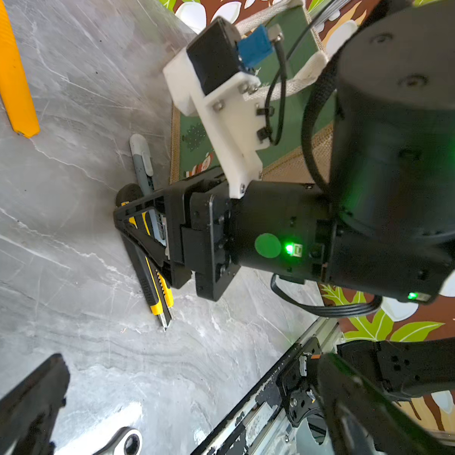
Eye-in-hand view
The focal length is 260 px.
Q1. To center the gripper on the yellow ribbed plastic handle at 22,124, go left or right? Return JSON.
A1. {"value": "left"}

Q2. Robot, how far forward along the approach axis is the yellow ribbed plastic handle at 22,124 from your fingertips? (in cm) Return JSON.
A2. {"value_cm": 19}

